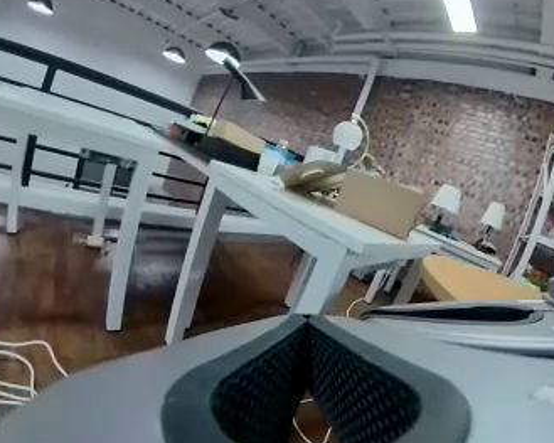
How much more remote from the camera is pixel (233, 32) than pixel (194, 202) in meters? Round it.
2.0 m.

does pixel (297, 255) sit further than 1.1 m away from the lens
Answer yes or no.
Yes.

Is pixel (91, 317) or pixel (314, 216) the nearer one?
Pixel (314, 216).

